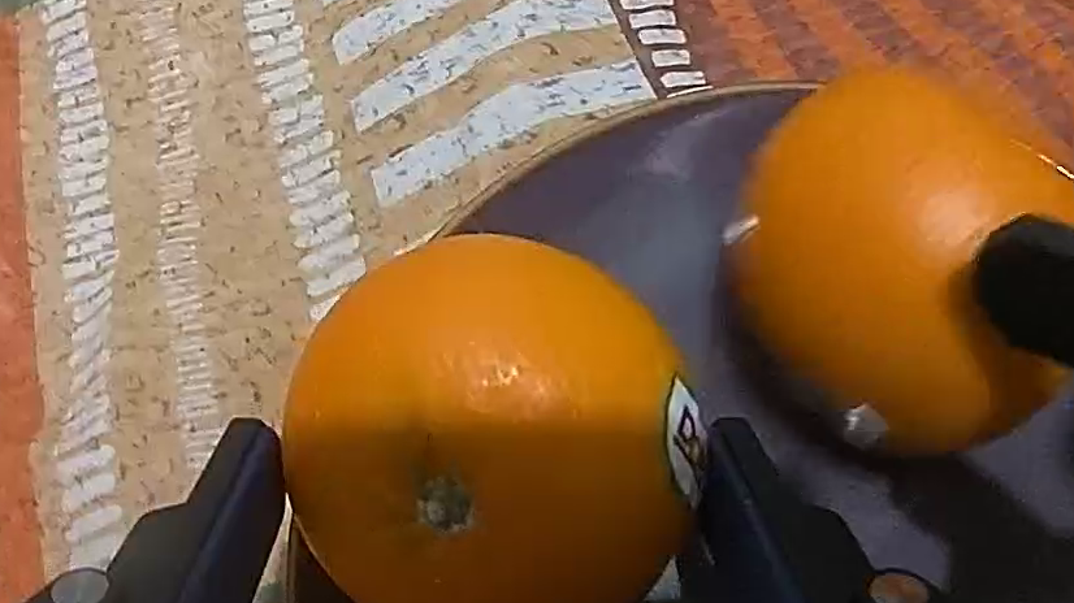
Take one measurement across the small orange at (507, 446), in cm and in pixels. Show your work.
Actual size: about 5.7 cm
Endpoints: (288, 396), (696, 489)
Apparent size = sqrt((696 - 288)^2 + (489 - 396)^2) = 418 px
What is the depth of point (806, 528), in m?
0.086
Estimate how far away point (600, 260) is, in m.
0.148
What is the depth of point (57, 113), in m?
0.209
